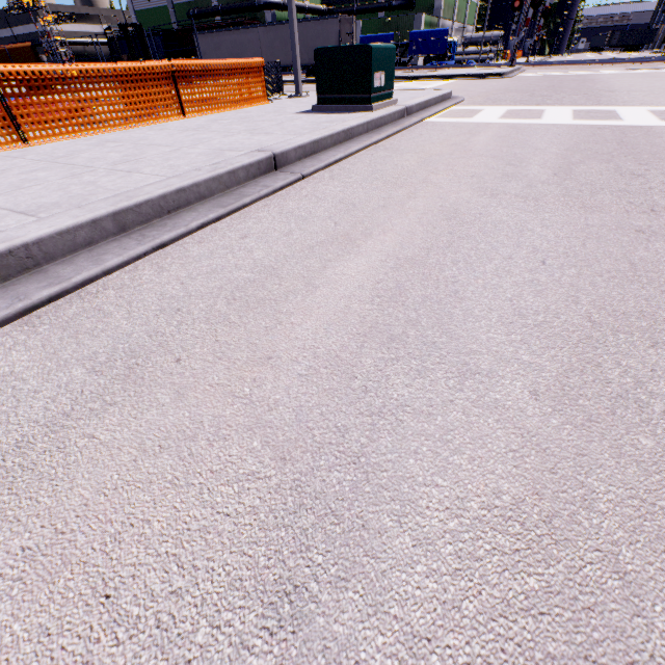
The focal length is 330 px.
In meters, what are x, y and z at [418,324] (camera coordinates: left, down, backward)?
(-0.46, -0.04, -1.78)

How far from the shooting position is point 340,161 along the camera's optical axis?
15.7ft

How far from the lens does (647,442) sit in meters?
1.19

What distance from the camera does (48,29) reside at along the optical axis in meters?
56.3

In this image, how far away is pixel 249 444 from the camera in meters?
1.26

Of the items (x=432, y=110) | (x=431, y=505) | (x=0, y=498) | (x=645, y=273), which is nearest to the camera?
(x=431, y=505)

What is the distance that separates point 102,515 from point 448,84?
70.6 feet

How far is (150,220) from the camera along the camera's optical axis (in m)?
2.95

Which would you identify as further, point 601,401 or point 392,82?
point 392,82

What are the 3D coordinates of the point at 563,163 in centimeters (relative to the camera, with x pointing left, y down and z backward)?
(-290, -212, -417)

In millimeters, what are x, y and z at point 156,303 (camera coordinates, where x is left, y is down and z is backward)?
(1087, -176, -2053)

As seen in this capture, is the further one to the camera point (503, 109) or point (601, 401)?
point (503, 109)

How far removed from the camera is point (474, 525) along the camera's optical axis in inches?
39.7

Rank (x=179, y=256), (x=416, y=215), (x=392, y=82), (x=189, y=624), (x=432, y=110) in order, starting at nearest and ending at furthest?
(x=189, y=624)
(x=179, y=256)
(x=416, y=215)
(x=392, y=82)
(x=432, y=110)

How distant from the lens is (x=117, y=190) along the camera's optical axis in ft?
10.2

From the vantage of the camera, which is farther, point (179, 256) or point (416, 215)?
point (416, 215)

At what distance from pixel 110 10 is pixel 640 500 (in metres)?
100

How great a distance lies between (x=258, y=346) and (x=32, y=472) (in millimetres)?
966

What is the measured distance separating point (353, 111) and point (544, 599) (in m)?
8.40

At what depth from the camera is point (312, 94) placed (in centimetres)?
1205

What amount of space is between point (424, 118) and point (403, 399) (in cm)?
819

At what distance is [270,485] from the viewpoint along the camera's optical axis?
113 cm

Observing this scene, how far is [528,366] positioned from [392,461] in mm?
813
